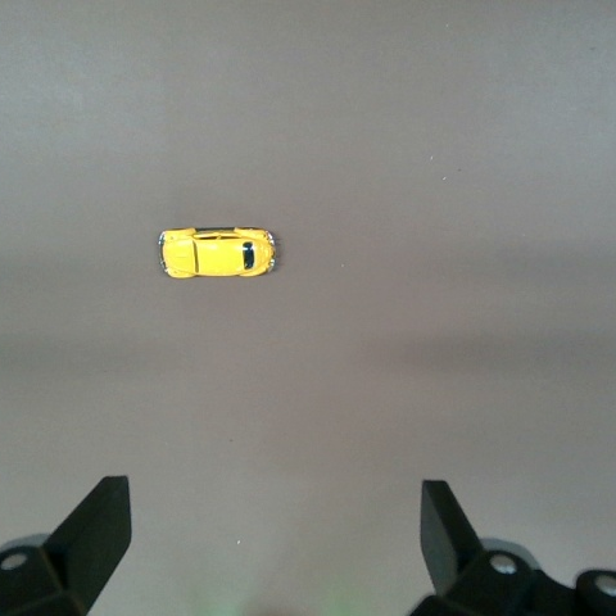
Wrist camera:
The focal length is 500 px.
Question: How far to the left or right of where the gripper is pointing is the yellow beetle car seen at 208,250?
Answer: Left: 3.2 in.

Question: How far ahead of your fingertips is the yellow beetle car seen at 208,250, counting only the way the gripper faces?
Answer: 12.1 in.

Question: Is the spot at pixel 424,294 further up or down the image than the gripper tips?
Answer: Up.

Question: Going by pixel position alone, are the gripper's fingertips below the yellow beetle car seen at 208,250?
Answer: Yes.

